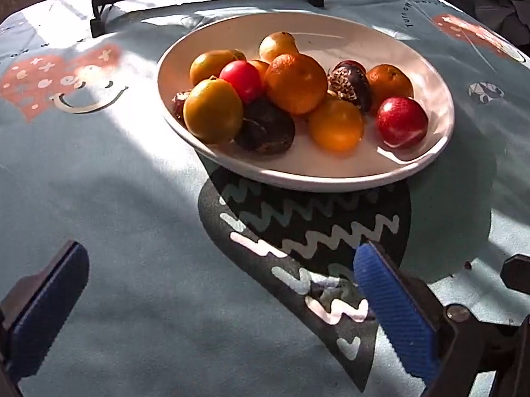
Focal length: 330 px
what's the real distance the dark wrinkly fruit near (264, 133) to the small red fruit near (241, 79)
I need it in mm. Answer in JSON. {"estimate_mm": 43}
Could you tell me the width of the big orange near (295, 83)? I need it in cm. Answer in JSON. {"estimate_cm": 4.4}
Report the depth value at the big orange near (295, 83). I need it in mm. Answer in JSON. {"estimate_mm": 215}
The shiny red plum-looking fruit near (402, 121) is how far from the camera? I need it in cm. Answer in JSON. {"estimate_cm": 20.4}
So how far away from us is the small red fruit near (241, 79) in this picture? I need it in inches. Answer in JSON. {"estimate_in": 9.0}
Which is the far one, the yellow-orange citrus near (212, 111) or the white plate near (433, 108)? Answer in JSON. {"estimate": "white plate"}
